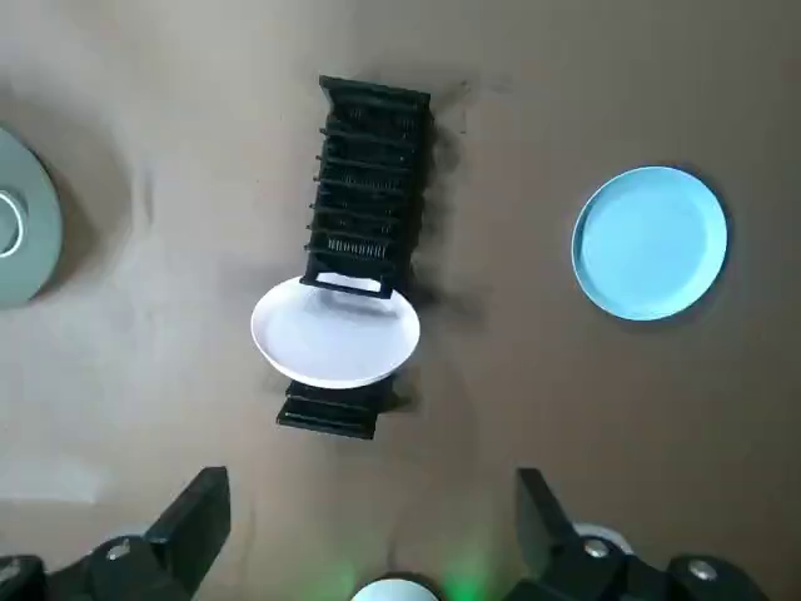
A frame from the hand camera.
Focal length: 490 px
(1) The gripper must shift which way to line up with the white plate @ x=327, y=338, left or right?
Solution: The side of the gripper that the white plate @ x=327, y=338 is on is the left.
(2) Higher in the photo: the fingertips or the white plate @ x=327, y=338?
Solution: In the photo, the white plate @ x=327, y=338 appears higher than the fingertips.
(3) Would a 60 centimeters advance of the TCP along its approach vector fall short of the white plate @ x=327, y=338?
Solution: no
